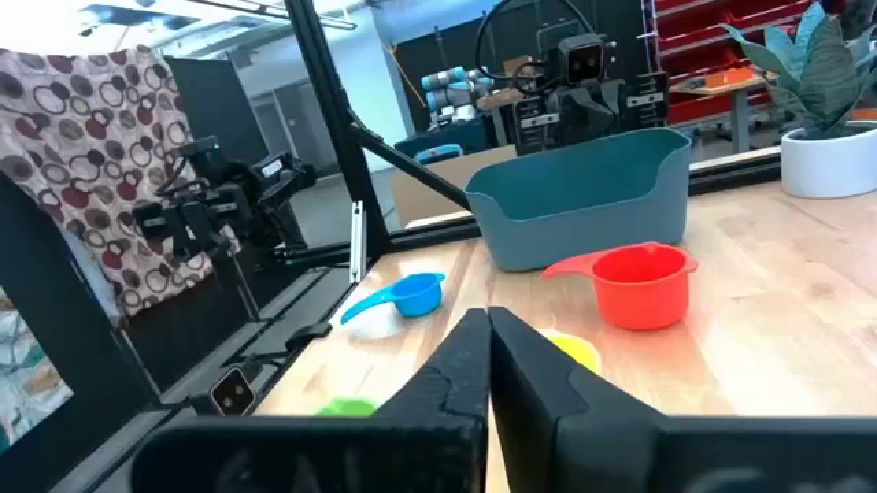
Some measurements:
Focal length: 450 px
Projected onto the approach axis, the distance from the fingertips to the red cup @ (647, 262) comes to 0.305 metres.
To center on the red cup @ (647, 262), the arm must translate right.
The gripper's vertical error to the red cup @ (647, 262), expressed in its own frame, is 0.106 metres down.
